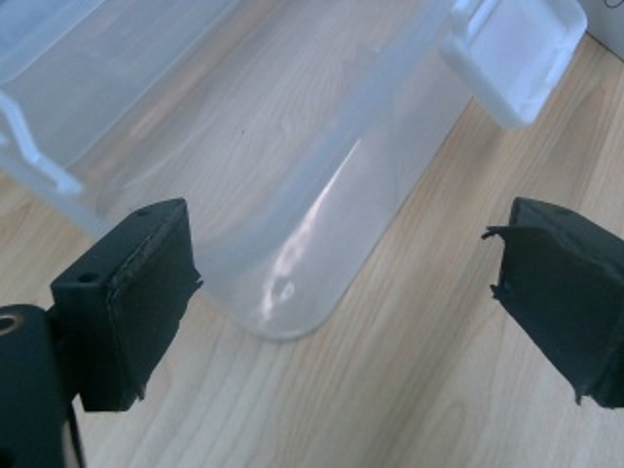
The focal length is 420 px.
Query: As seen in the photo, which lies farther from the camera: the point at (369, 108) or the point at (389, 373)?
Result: It would be the point at (369, 108).
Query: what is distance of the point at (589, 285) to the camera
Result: About 7.2 centimetres from the camera.
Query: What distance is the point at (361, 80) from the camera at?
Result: I'd say 27.3 centimetres.
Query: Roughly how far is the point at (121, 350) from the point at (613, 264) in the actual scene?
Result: I'd say 8.2 centimetres.
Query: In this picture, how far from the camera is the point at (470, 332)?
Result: It's about 18.6 centimetres away.
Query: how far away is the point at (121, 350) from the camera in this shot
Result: 6.9 centimetres.
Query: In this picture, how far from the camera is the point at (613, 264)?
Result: Estimated at 6.9 centimetres.
